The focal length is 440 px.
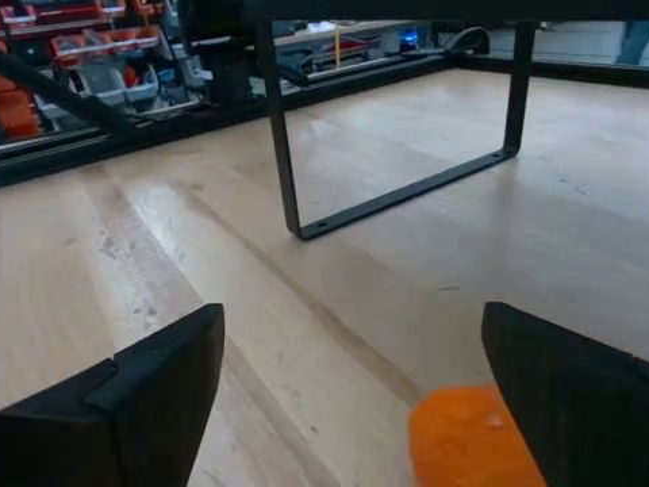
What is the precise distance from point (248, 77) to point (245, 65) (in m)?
0.014

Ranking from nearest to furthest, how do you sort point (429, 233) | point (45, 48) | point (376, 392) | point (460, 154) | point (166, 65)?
point (376, 392)
point (429, 233)
point (460, 154)
point (45, 48)
point (166, 65)

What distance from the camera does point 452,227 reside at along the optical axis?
0.894 ft

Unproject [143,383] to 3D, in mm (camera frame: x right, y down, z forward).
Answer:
(-28, 21, 65)

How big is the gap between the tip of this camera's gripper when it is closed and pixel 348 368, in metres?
0.079

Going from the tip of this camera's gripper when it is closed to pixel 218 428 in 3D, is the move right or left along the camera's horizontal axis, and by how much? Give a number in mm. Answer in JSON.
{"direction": "left", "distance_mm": 47}

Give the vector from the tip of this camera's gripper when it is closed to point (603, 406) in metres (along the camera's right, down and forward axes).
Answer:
(0.037, 0.006, -0.040)

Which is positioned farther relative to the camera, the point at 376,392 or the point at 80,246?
the point at 80,246

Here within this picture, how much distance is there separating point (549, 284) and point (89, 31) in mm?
2022

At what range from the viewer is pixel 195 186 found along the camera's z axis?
1.213ft

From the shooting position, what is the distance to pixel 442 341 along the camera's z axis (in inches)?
7.49

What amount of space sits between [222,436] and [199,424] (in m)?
0.079

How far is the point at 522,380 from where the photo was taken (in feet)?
0.296

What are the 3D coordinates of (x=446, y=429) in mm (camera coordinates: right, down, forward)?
(34, 52, 122)

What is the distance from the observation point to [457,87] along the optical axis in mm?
583

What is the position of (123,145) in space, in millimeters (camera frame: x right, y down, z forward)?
(-217, -106, 462)

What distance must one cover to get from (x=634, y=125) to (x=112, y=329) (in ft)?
1.490

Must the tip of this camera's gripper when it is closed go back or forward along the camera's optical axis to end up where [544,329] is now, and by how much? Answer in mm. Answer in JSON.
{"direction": "back", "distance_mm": 21}

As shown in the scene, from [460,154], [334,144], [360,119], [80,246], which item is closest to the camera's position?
[80,246]

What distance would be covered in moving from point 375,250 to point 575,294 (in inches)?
4.06

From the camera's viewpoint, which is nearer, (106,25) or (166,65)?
(106,25)

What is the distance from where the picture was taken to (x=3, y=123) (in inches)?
79.83

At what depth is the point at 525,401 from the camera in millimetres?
89

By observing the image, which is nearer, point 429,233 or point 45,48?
point 429,233

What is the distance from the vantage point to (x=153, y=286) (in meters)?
0.245

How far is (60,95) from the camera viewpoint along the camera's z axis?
412 millimetres

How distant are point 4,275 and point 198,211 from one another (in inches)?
5.12
